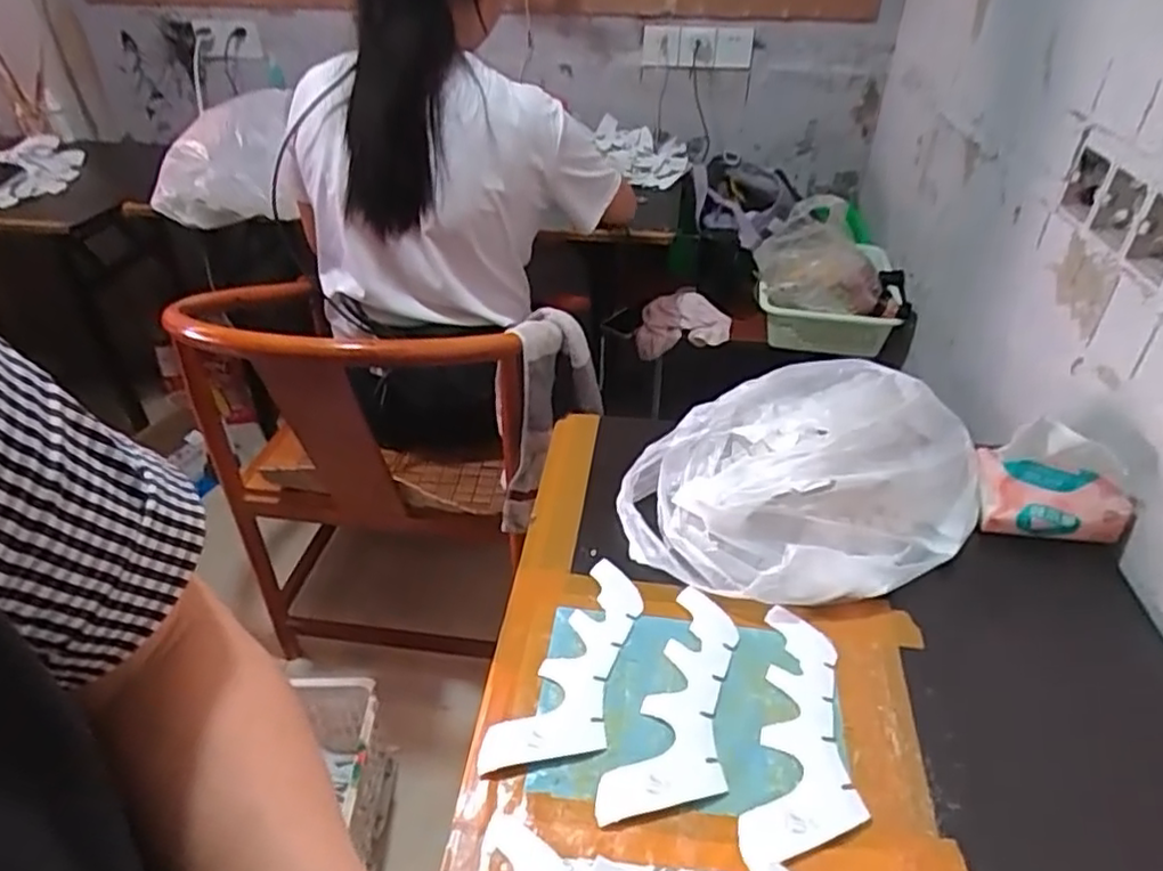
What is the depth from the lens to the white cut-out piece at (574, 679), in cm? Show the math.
Opposite edges: (618, 569), (481, 777)
Actual span across the line of sight ≈ 20.5 cm
Span in pixels = √((618 - 481)² + (777 - 569)²) = 249 px
Focal length ≈ 730 px
Distance = focal length × actual span / span in pixels = 730 × 20.5 / 249 = 60.1 cm
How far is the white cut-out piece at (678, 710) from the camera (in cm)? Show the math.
Opposite edges: (700, 591), (599, 826)
Actual span across the line of sight ≈ 20.2 cm
Span in pixels = √((700 - 599)² + (826 - 591)²) = 256 px
Distance = focal length × actual span / span in pixels = 730 × 20.2 / 256 = 57.6 cm
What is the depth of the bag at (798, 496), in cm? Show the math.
Opposite edges: (616, 508), (976, 462)
Actual span across the line of sight ≈ 35.2 cm
Span in pixels = √((976 - 616)² + (508 - 462)²) = 363 px
Distance = focal length × actual span / span in pixels = 730 × 35.2 / 363 = 70.8 cm
